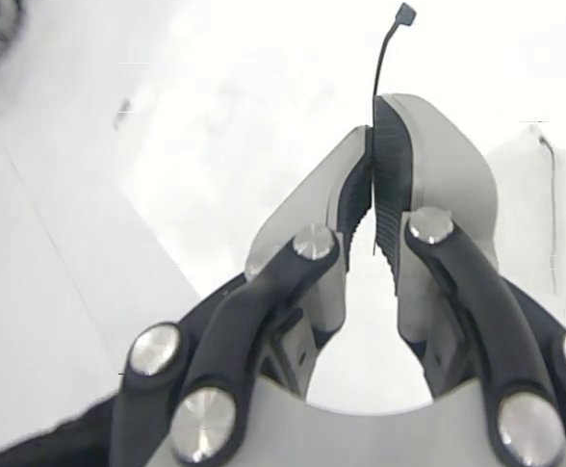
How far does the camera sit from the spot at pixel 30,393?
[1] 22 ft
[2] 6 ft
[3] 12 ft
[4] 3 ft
[2]
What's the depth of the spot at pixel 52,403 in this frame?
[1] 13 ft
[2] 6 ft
[2]
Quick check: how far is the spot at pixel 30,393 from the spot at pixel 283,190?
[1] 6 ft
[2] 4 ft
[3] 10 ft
[1]
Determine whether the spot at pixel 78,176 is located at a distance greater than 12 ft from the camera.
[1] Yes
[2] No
[2]
